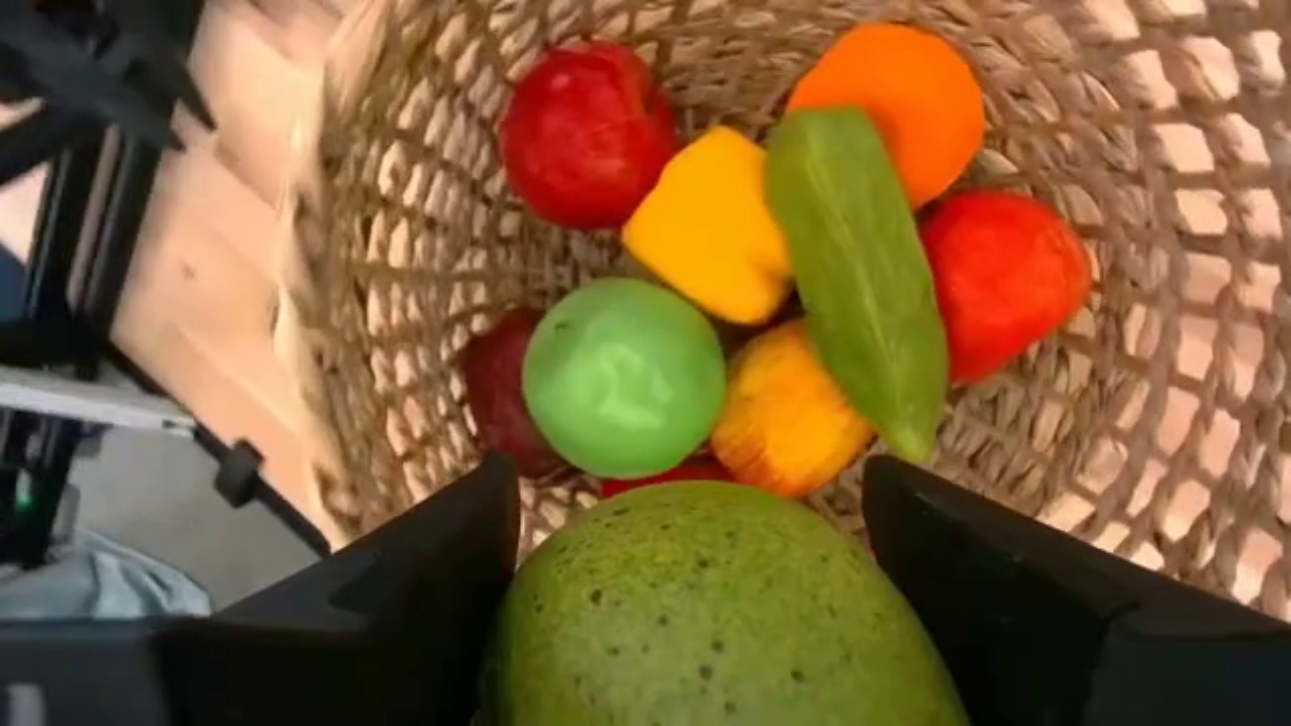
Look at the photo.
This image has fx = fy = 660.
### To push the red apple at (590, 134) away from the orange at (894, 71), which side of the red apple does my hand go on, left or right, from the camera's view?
Right

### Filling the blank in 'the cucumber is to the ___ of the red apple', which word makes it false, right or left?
Left

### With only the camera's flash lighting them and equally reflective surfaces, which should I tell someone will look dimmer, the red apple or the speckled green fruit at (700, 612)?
The red apple

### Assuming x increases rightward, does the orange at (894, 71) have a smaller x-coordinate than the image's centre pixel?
No

